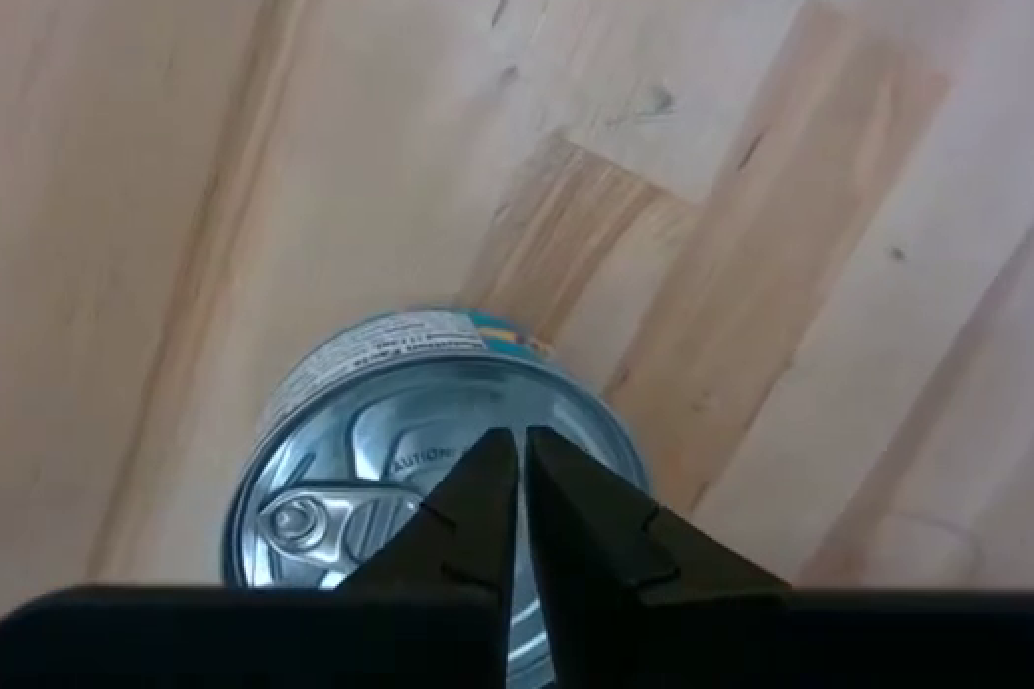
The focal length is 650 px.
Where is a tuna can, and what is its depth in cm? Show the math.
Pixel: (429, 374)
Edge pixels: (239, 488), (574, 383)
Apparent span = sqrt((574 - 239)^2 + (488 - 383)^2) = 351 px
Actual span: about 6.4 cm
Depth = focal length * actual span / apparent span = 650 * 6.4 / 351 = 11.9 cm
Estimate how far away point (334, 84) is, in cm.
12.4
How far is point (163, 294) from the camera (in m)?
0.13
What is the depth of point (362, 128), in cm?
12.8
